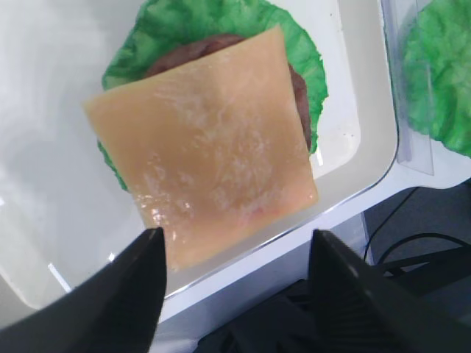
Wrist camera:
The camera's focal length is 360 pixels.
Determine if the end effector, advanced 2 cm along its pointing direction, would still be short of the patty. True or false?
true
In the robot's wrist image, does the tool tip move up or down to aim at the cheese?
up
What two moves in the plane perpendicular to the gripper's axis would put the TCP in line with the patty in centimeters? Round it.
left 2 cm / up 6 cm
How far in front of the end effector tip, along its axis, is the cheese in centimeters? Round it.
~4 cm
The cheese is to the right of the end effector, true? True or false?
false
